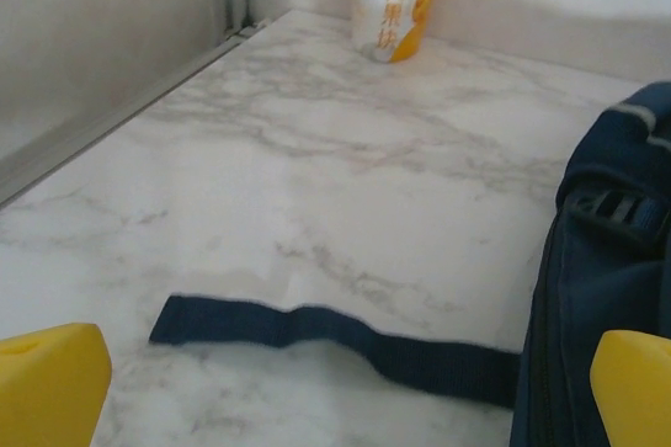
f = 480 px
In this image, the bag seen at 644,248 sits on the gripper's right.
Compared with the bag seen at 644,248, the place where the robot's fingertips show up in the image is lower.
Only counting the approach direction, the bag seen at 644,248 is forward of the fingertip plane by 8.6 cm.
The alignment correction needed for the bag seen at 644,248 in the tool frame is 11.3 cm right and 3.4 cm down.
